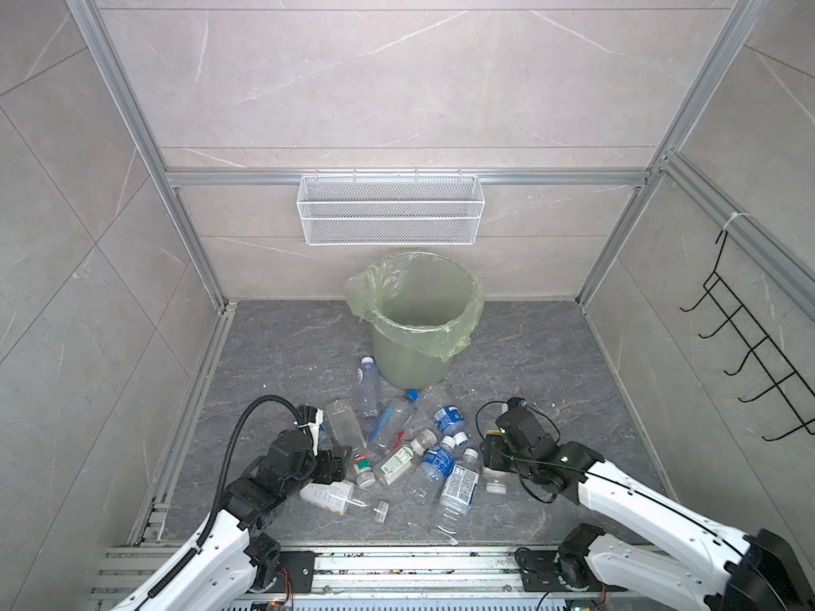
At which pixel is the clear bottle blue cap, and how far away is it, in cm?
(394, 415), 95.7 cm
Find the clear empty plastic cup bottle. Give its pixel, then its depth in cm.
(346, 420), 96.1 cm
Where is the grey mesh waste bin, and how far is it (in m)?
(408, 367), 0.971 m
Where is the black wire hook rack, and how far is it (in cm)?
(732, 311), 73.9 cm
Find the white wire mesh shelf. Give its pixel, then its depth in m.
(349, 215), 0.952 m
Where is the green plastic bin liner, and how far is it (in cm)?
(419, 297), 98.1 cm
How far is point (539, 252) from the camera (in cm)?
112.9
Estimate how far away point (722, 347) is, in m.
0.776
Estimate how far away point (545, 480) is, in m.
0.594
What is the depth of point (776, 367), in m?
0.671
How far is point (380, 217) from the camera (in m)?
0.952
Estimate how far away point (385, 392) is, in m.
1.014
